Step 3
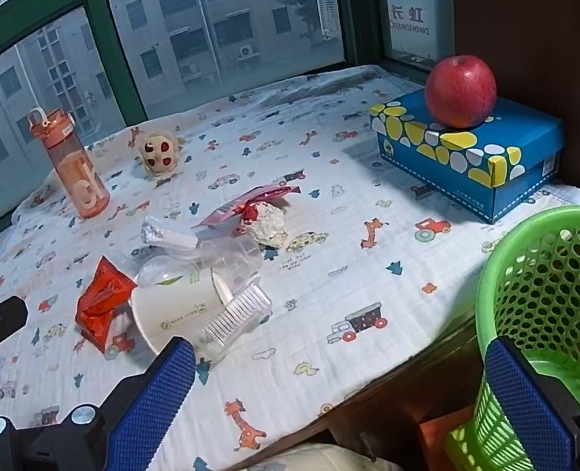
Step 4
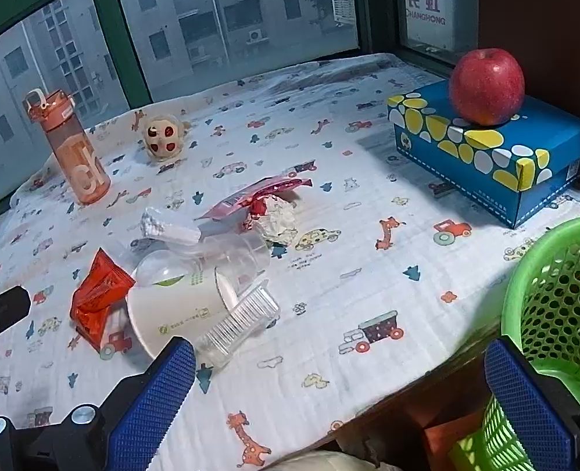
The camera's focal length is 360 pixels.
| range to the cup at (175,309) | 10.9 in |
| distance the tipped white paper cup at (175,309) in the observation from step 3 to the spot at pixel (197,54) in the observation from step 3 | 27.4 in |
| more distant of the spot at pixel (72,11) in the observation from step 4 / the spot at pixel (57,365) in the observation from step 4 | The spot at pixel (72,11) in the observation from step 4 |
